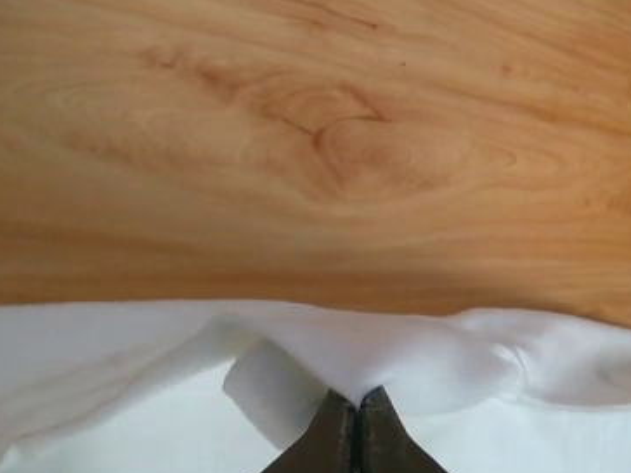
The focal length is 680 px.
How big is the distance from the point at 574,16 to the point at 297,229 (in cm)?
25.1

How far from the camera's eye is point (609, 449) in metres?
0.515

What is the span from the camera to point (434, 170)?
0.377m

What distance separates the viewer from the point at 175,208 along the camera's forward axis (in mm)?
291

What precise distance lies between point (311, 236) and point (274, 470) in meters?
0.241

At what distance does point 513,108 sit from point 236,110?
190 mm

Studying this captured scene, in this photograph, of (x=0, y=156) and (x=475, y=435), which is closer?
(x=0, y=156)

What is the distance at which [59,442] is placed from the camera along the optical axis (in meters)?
0.265

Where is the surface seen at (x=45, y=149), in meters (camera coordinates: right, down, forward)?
(-0.099, -0.031, 0.259)

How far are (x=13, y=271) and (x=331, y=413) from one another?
17.7 centimetres

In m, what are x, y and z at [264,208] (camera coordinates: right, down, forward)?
(-0.023, -0.012, 0.315)

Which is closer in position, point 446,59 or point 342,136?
point 342,136

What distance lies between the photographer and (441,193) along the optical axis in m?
0.381

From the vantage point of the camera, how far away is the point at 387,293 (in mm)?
364

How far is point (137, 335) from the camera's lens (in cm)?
27.9

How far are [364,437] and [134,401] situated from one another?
0.187m

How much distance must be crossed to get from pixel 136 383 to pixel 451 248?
198 millimetres

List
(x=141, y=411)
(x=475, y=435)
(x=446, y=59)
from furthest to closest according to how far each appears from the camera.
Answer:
1. (x=475, y=435)
2. (x=446, y=59)
3. (x=141, y=411)

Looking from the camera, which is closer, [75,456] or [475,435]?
[75,456]

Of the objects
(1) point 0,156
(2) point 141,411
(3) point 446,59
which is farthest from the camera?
(3) point 446,59

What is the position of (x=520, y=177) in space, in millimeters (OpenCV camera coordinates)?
(129, -37, 422)

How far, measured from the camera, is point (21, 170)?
255mm

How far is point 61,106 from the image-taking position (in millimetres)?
262
